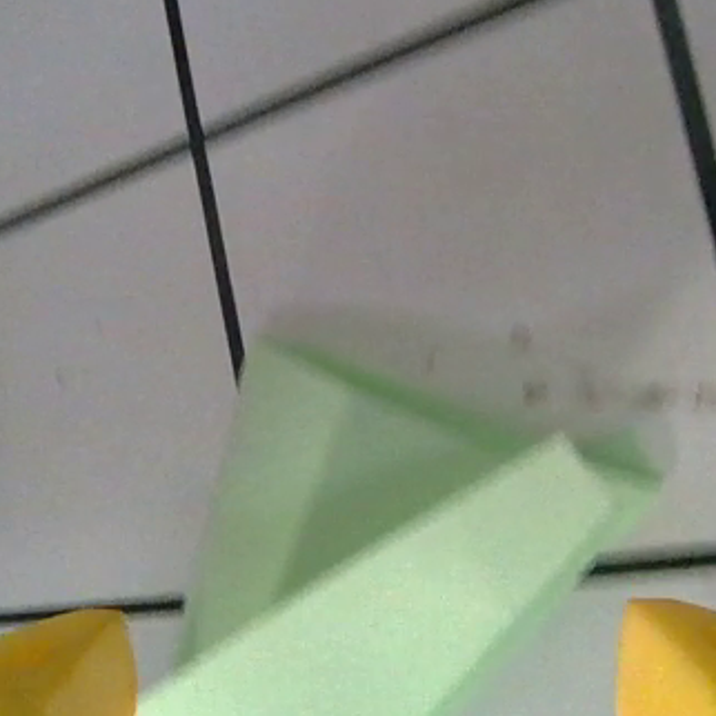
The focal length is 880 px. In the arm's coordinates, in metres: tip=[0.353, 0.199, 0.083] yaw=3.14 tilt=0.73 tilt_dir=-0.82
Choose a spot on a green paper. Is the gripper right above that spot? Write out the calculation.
Green paper: at (334, 677)
Going straight down, the gripper lands at: (552, 552)
Gap right in the image: about -0.035 m
Gap up in the image: about -0.022 m
Image right, in the arm's axes = (cos(yaw), sin(yaw)) = (cos(3.14), sin(3.14)) = (-1.000, 0.002)
Image up, in the arm's axes = (-sin(yaw), cos(yaw)) = (-0.002, -1.000)
Move = gap right * image right + gap up * image up = -0.035 * (-1.000, 0.002) + (-0.022) * (-0.002, -1.000) = (0.035, 0.022) m
Target = tip + move = (0.353, 0.199) + (0.035, 0.022) = (0.388, 0.221) m
Length of the move = sqrt(0.035^2 + 0.022^2) = 0.041 m
Lined up (within 0.02 m)? 0.041 >= 0.02, so no
